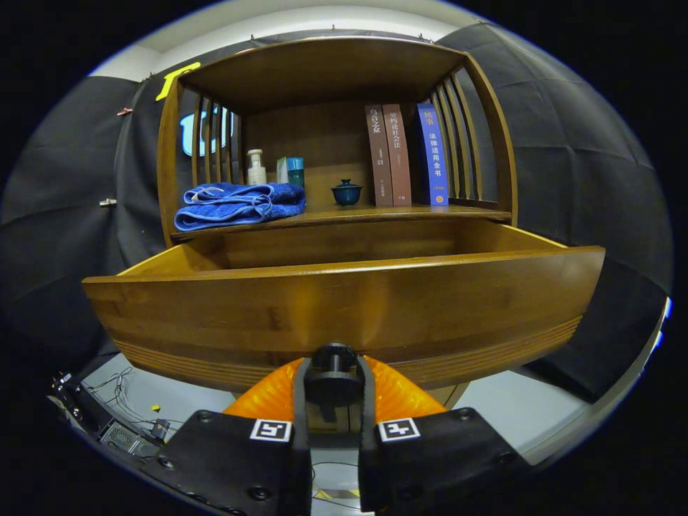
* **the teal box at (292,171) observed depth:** 490 mm
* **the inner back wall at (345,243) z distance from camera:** 415 mm
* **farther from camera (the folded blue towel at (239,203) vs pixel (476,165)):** Pixel (476,165)
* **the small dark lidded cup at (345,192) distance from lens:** 500 mm
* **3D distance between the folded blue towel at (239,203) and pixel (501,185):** 387 mm
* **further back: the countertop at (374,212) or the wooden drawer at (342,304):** The countertop
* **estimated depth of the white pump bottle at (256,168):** 486 mm
